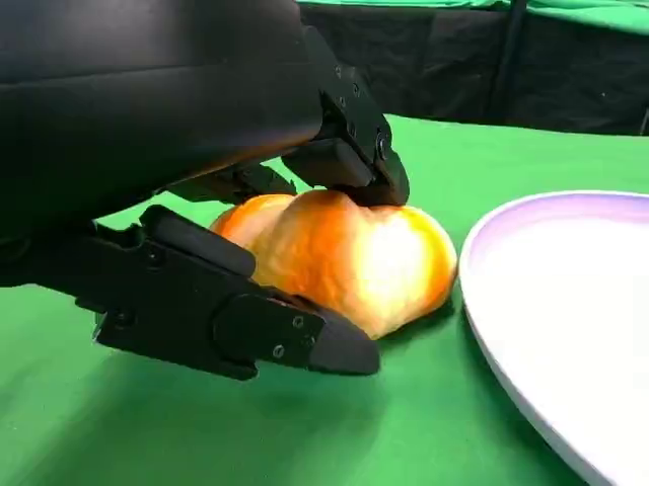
[INFO] lens-to-point at (405, 407) distance: 13 cm
[INFO] the point at (141, 427) vs the point at (475, 25) nearer camera: the point at (141, 427)
[INFO] viewer distance to the point at (521, 167): 31 cm
